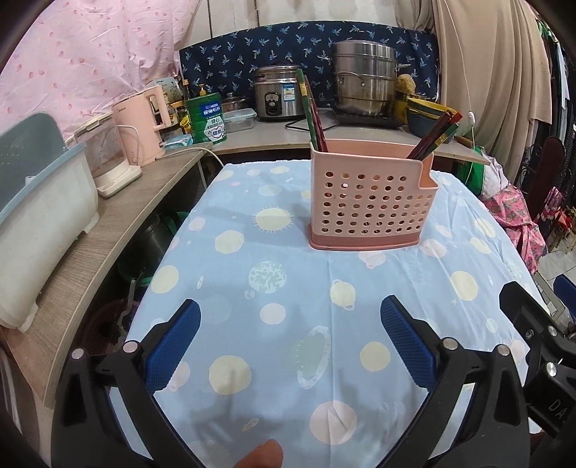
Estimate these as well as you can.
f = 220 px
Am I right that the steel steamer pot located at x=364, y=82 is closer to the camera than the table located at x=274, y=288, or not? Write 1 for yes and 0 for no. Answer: 0
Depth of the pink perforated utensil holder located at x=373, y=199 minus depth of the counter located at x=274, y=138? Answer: -43.3 cm.
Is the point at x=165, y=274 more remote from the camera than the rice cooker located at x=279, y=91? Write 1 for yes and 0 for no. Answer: 0
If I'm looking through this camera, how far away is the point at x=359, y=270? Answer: Roughly 28.7 cm.
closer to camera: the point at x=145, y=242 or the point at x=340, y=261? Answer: I'd say the point at x=340, y=261.
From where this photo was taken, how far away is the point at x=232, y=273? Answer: About 29.6 cm from the camera.
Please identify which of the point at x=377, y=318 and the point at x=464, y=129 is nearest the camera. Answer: the point at x=377, y=318
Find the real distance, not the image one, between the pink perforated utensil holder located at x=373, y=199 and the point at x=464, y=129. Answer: Close to 121.5 cm.
